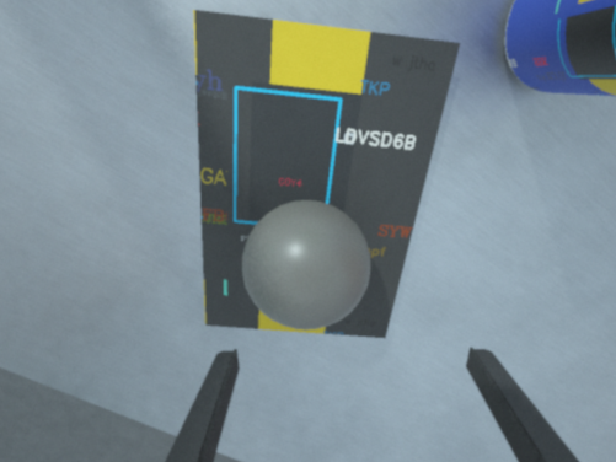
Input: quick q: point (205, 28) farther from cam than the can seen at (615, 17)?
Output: Yes
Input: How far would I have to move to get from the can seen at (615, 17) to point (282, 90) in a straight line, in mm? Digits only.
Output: 131
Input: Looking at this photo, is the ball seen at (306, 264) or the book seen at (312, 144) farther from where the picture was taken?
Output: book
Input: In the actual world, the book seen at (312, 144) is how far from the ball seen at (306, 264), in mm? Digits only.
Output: 74
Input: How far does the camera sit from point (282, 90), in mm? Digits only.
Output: 166
